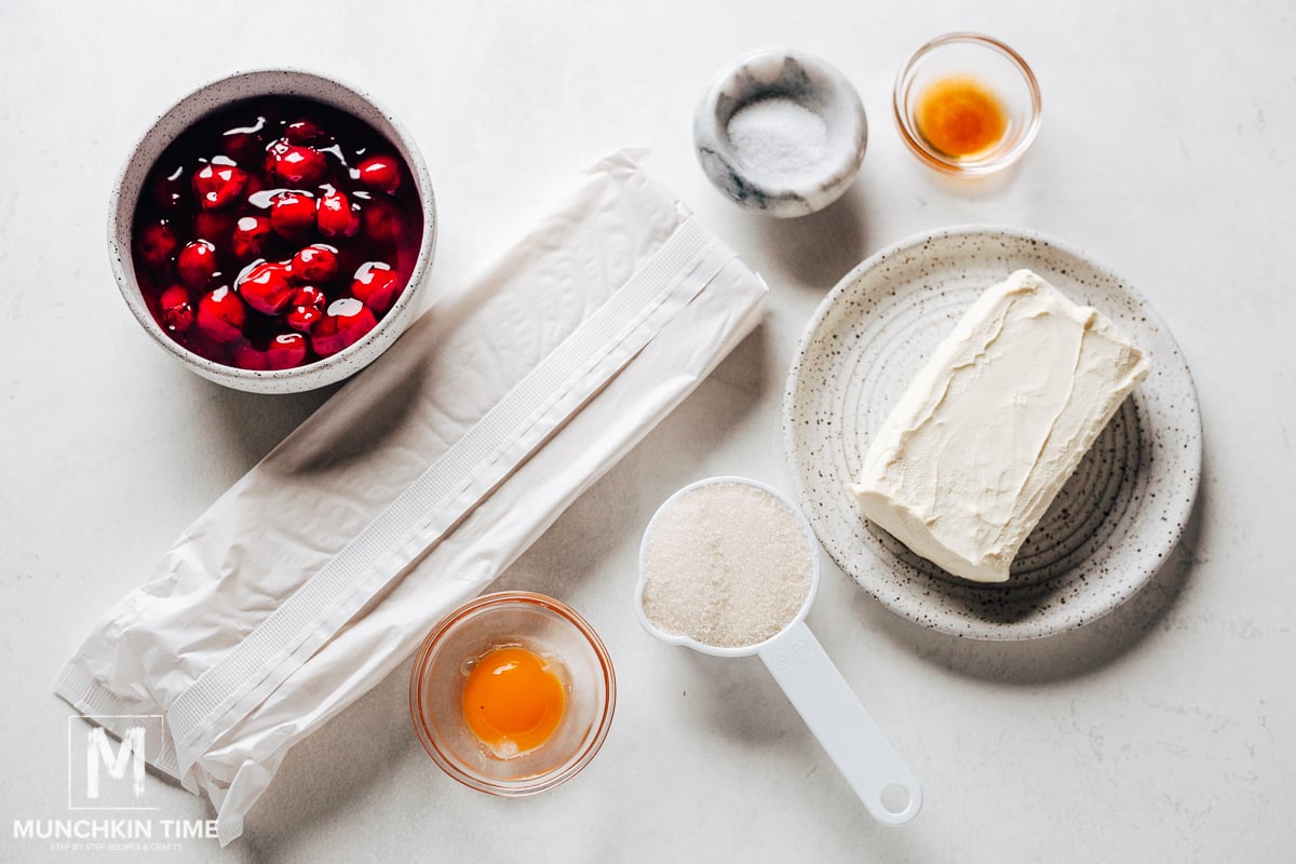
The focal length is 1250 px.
(1) Camera-to-white plastic measuring cup seen at (811, 687) range?
Solution: Around 19.1 inches
(2) Could you work out the distance between the puff pastry package seen at (417, 485) and the white plastic measuring cup seen at (811, 687)?
Solution: Around 6.8 inches
(3) Distance of the puff pastry package seen at (417, 485) from the lens?
Solution: Around 19.2 inches
